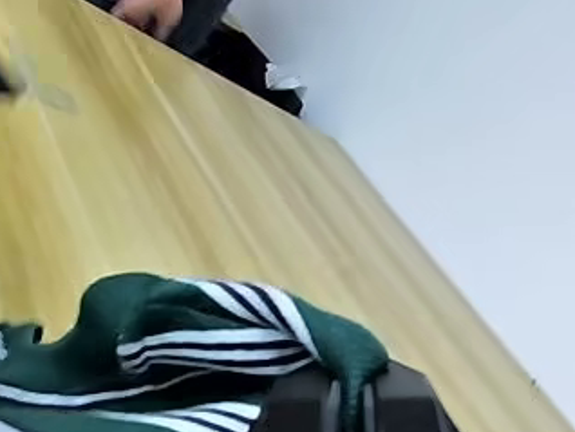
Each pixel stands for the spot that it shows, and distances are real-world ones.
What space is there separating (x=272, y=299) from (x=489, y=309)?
78.4 cm

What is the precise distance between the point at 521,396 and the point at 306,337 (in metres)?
0.69

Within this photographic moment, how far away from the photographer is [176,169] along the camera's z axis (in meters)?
0.66

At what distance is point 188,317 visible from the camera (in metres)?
0.11

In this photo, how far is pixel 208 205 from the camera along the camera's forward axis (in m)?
0.64

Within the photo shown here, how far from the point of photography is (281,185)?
787mm

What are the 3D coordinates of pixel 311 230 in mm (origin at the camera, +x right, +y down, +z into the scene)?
(32, 19, 723)

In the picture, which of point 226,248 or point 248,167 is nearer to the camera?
point 226,248

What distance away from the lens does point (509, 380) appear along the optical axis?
0.69 metres

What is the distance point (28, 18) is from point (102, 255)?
0.42 metres

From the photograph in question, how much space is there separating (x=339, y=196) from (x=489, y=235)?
0.808 feet

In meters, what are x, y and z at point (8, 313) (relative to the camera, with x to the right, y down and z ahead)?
(-0.175, 0.063, 0.366)

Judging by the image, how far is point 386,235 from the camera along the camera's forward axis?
87.2cm

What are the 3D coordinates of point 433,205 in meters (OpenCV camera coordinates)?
(0.249, -0.020, 0.935)

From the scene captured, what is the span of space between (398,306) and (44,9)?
0.59 meters

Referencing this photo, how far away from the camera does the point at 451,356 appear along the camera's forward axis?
648mm

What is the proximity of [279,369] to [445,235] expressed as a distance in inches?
33.07

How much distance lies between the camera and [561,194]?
2.522 feet

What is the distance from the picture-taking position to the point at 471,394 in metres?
0.60
